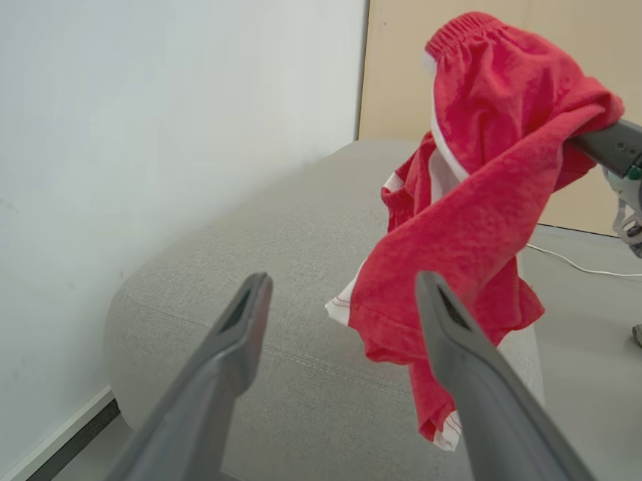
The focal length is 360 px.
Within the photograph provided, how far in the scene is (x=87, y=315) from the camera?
0.572 metres

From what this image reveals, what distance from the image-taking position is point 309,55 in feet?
3.498

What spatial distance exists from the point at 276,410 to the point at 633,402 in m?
0.789

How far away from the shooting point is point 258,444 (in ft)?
1.333

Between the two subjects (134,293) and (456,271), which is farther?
(134,293)

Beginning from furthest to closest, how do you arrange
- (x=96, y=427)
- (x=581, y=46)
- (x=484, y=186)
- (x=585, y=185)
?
(x=585, y=185)
(x=581, y=46)
(x=96, y=427)
(x=484, y=186)

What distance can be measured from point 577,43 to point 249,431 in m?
1.446

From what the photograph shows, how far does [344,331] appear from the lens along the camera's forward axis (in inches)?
15.45

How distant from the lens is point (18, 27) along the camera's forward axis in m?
0.416

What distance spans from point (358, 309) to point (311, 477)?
296 mm

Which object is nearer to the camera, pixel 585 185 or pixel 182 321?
pixel 182 321

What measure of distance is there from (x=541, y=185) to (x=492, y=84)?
54 millimetres

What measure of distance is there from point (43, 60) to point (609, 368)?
1.190 meters

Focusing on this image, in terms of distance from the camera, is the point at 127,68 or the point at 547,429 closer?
the point at 547,429

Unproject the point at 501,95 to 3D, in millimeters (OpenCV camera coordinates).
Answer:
(84, -68, 166)

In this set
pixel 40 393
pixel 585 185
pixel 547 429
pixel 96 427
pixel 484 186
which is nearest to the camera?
pixel 547 429

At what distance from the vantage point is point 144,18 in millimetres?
565

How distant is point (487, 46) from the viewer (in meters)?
0.174

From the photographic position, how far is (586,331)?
89.4cm

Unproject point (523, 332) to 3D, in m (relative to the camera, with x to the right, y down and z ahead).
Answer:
(0.246, 0.112, 0.420)

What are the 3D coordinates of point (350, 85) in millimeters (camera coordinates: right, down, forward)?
(121, -615, 1443)

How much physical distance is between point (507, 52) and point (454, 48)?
2.6 cm

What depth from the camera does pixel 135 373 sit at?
456 mm
